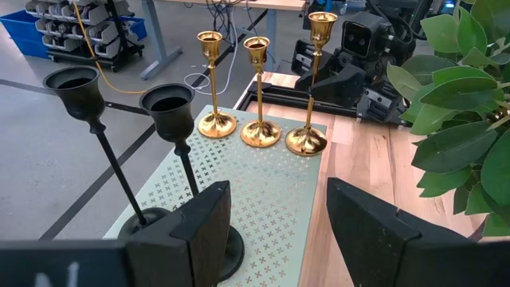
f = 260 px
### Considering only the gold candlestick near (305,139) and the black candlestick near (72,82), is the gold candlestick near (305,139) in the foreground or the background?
the background

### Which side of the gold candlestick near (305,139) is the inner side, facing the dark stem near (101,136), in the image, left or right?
left

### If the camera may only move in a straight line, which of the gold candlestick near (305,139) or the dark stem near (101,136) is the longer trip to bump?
the gold candlestick

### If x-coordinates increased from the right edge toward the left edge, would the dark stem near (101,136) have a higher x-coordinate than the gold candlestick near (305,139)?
yes

